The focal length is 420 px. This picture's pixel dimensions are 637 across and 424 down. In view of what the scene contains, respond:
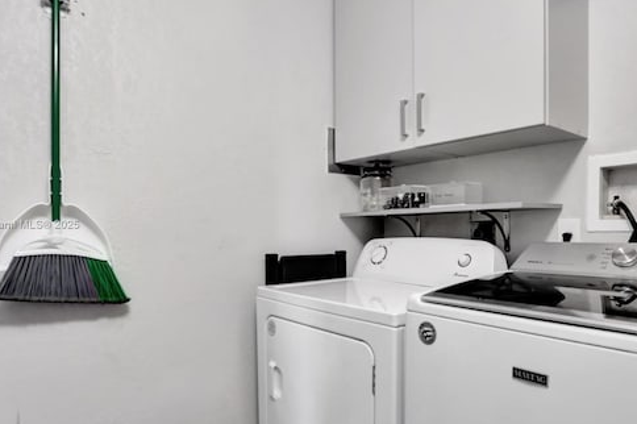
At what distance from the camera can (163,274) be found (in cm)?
165

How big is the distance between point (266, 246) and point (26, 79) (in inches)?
41.1

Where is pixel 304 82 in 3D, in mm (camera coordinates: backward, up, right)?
(-2043, 616, -63)

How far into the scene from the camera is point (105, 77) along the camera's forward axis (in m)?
1.56

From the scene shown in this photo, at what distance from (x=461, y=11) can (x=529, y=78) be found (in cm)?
39

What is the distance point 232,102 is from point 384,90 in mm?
658

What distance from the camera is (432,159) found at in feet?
6.63

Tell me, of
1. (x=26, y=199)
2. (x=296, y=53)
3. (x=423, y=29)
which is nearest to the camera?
(x=26, y=199)

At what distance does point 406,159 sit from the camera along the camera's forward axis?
80.7 inches

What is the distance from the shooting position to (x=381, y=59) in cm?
186

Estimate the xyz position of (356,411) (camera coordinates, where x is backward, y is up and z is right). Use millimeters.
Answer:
(-1268, -609, 115)

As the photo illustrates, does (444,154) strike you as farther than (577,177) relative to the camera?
Yes

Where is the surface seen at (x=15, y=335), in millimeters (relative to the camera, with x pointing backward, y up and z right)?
(-1380, -397, -974)

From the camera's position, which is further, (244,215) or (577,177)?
(244,215)

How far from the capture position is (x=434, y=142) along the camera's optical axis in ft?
5.35

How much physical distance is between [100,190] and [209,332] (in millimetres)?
697

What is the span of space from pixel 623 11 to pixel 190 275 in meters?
1.85

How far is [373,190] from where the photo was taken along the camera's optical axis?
7.04 ft

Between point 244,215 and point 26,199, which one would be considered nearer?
point 26,199

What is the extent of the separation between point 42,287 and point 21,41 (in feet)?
2.60

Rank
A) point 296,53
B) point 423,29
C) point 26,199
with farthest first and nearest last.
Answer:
point 296,53, point 423,29, point 26,199

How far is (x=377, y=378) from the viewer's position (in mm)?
1212

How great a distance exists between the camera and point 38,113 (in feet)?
4.71
